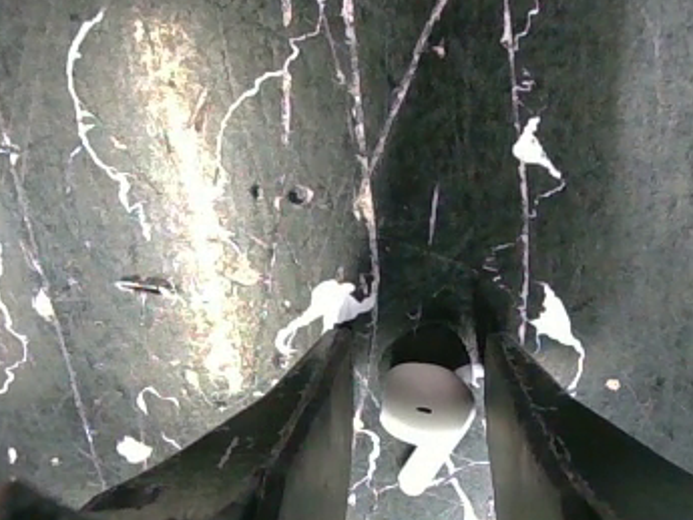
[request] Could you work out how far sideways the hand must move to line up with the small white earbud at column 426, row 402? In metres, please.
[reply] 0.002 m right
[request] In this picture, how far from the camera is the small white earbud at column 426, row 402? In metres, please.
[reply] 0.146 m
